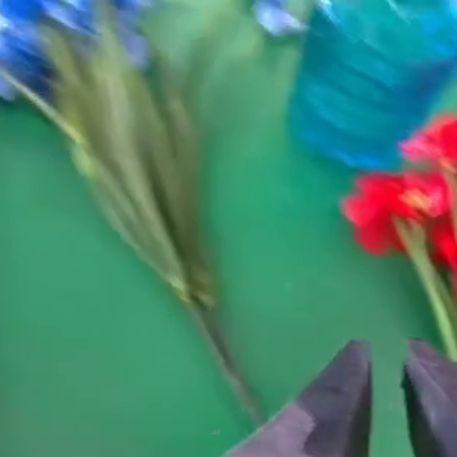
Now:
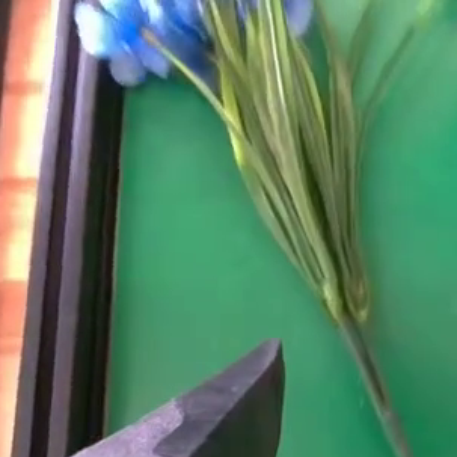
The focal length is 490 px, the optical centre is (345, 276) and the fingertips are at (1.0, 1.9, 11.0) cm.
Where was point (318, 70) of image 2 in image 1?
[157, 98]
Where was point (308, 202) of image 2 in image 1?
[155, 207]
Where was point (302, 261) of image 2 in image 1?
[152, 256]
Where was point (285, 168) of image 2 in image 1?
[132, 178]
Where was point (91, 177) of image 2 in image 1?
out of view
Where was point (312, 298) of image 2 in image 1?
[162, 287]
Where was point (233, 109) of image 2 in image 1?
[78, 128]
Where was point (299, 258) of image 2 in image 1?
[149, 254]
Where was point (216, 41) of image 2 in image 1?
[58, 71]
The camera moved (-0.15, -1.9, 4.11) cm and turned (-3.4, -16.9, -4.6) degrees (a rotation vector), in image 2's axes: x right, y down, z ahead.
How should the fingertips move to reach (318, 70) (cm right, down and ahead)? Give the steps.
In image 1: (157, 98)
Lens distortion: small
Corrected for the turn = (157, 98) rotated by (3.4, 16.9, 4.6) degrees = (322, 68)
Shift in x = 322 - 318 = 4 px, too small to triangulate
Estimated depth ≈ 19.2 cm
Right of the camera = (x - centre x) · depth / focal length = (318 - 345) · 19.2 / 490 = -1.1 cm
Down from the camera = (y - centre y) · depth / focal length = (70 - 276) · 19.2 / 490 = -8.1 cm
Offset = (right, down, depth) - fingertips = (-1.1, -8.1, 19.2) - (1.0, 1.9, 11.0) = (-2.1, -10.0, 8.2) cm
Would the fingertips close on that exact spot? no
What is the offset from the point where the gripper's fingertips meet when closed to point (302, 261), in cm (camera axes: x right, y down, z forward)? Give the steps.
In image 1: (152, 256)
Lens distortion: small
Corrected for the turn = (152, 256) rotated by (3.4, 16.9, 4.6) degrees = (308, 220)
Shift in y = 220 - 261 = -41 px
Pixels from centre = 220 - 276 = -56 px
Depth = (focal length · move down - pixels from centre · move ahead) / shift = (490 · (-1.9) - (-56) · 4.11) / (-41) = (-931 - (-230.16)) / (-41) = -700.84 / (-41) = 17.1 cm
Right of the camera = (x - centre x) · depth / focal length = (302 - 345) · 17.1 / 490 = -1.5 cm
Down from the camera = (y - centre y) · depth / focal length = (261 - 276) · 17.1 / 490 = -0.5 cm
Offset = (right, down, depth) - fingertips = (-1.5, -0.5, 17.1) - (1.0, 1.9, 11.0) = (-2.5, -2.4, 6.1) cm
Would the fingertips close on that exact spot? no
